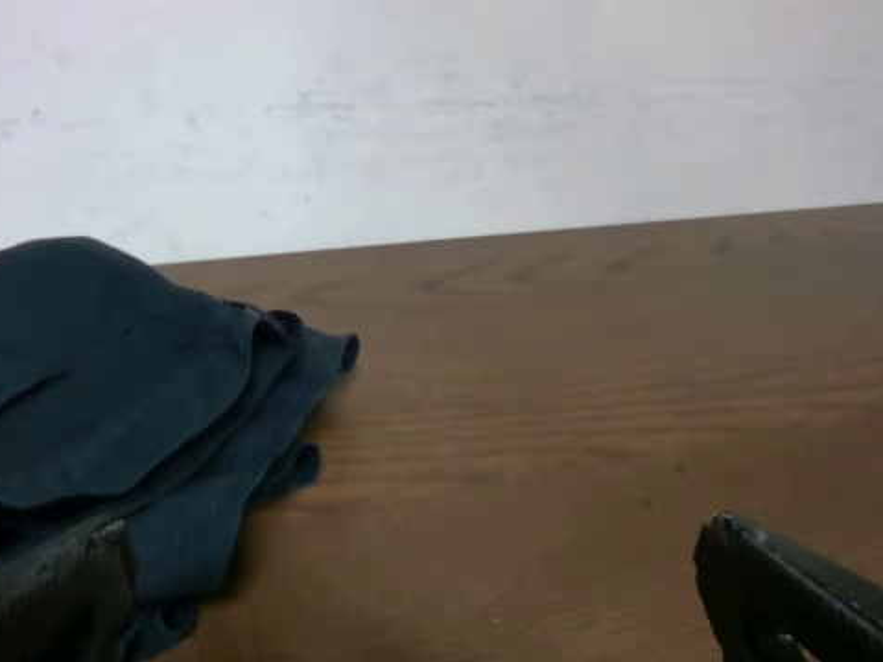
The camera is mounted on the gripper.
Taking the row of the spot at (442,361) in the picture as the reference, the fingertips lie below it.
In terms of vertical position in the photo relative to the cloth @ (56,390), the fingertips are further down.
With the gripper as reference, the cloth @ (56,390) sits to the left.
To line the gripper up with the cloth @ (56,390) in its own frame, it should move 0.182 meters left and 0.085 meters down.
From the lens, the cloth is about 0.299 meters away.
